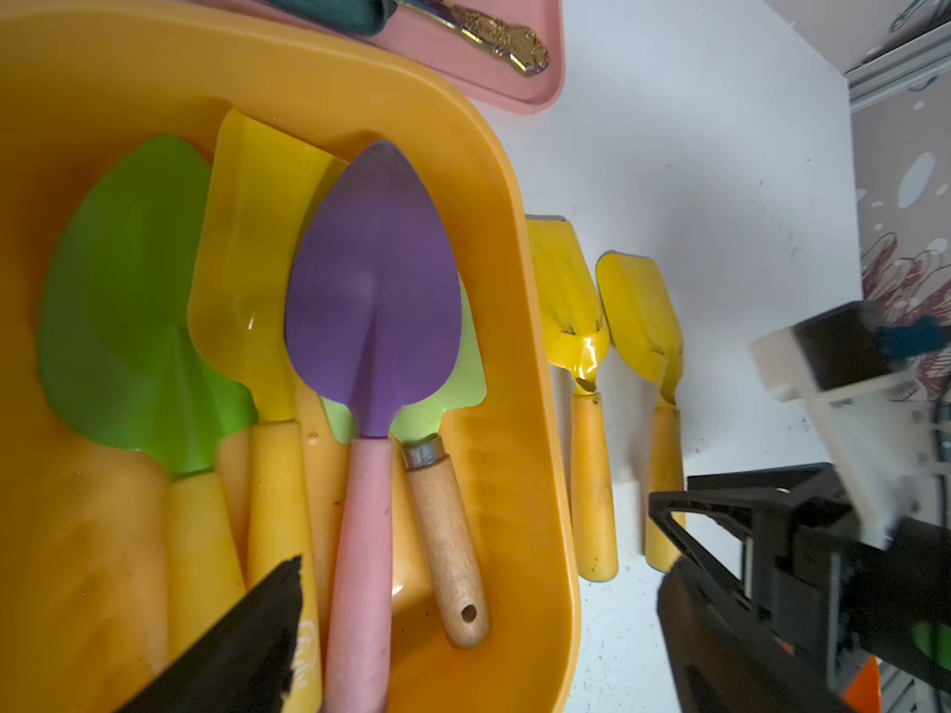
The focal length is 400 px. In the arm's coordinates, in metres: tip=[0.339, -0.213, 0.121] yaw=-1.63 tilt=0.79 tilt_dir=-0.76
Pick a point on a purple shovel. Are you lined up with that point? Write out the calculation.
Purple shovel: pixel (375, 286)
Where the gripper would land if lowered straight down: (378, 500)
Gap right in the image ≈ -0.006 m
Gap up in the image ≈ 0.081 m
Image right, in the arm's axes = (cos(yaw), sin(yaw)) = (cos(-1.63), sin(-1.63)) = (-0.059, -0.998)
Image up, in the arm's axes = (-sin(yaw), cos(yaw)) = (0.998, -0.059)
Move = gap right × image right + gap up × image up = -0.006 × (-0.059, -0.998) + 0.081 × (0.998, -0.059) = (0.081, 0.001) m
Goal = tip + move = (0.339, -0.213) + (0.081, 0.001) = (0.420, -0.212) m
Distance to move = √(0.081² + 0.001²) = 0.081 m
Lined up (within 0.02 m)? 0.081 ≥ 0.02, so no
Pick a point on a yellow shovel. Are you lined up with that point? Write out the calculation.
Yellow shovel: pixel (573, 320)
Where the gripper would land if lowered straight down: (378, 500)
Gap right in the image ≈ 0.105 m
Gap up in the image ≈ 0.078 m
Image right, in the arm's axes = (cos(yaw), sin(yaw)) = (cos(-1.63), sin(-1.63)) = (-0.059, -0.998)
Image up, in the arm's axes = (-sin(yaw), cos(yaw)) = (0.998, -0.059)
Move = gap right × image right + gap up × image up = 0.105 × (-0.059, -0.998) + 0.078 × (0.998, -0.059) = (0.072, -0.109) m
Goal = tip + move = (0.339, -0.213) + (0.072, -0.109) = (0.411, -0.322) m
Distance to move = √(0.072² + (-0.109)²) = 0.131 m
Lined up (within 0.02 m)? 0.131 ≥ 0.02, so no
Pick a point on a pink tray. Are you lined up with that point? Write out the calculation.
Pink tray: pixel (415, 38)
Where the gripper would land if lowered straight down: (378, 500)
Gap right in the image ≈ 0.018 m
Gap up in the image ≈ 0.210 m
Image right, in the arm's axes = (cos(yaw), sin(yaw)) = (cos(-1.63), sin(-1.63)) = (-0.059, -0.998)
Image up, in the arm's axes = (-sin(yaw), cos(yaw)) = (0.998, -0.059)
Move = gap right × image right + gap up × image up = 0.018 × (-0.059, -0.998) + 0.210 × (0.998, -0.059) = (0.209, -0.030) m
Goal = tip + move = (0.339, -0.213) + (0.209, -0.030) = (0.548, -0.243) m
Distance to move = √(0.209² + (-0.030)²) = 0.211 m
Lined up (within 0.02 m)? 0.211 ≥ 0.02, so no
